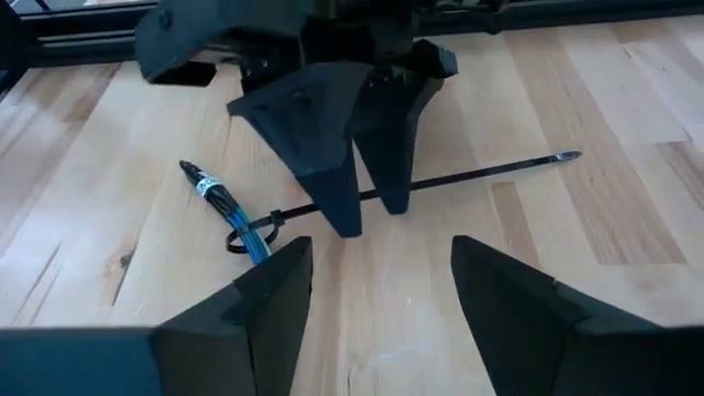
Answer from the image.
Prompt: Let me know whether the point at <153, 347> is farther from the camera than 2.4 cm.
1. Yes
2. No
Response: 1. Yes

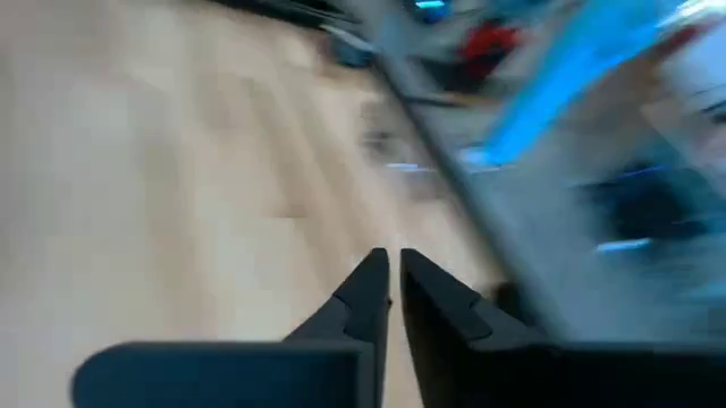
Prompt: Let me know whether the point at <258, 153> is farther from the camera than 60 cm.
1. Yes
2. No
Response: 2. No

